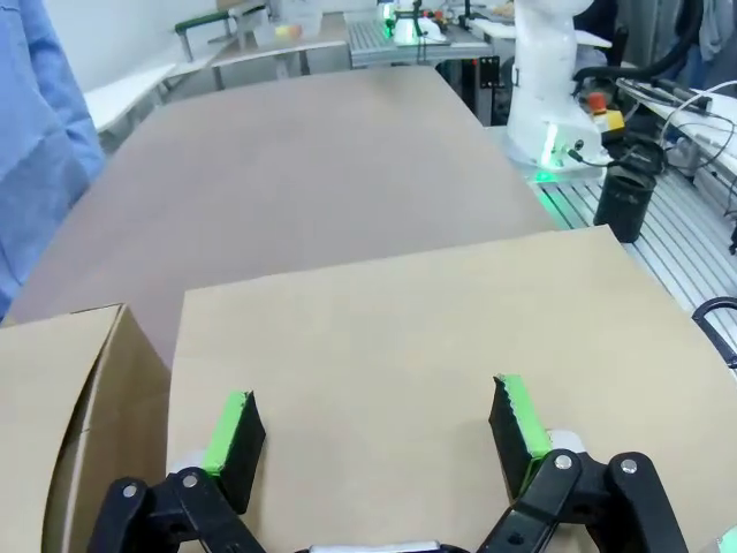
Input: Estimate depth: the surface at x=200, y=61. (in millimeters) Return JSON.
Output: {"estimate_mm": 1499}
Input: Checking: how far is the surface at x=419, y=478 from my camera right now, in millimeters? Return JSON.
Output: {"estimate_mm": 131}
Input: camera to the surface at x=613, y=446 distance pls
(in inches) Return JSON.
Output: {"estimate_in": 5.0}
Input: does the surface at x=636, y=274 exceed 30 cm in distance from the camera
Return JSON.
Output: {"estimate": false}
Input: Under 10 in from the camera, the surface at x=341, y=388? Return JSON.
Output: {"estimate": true}
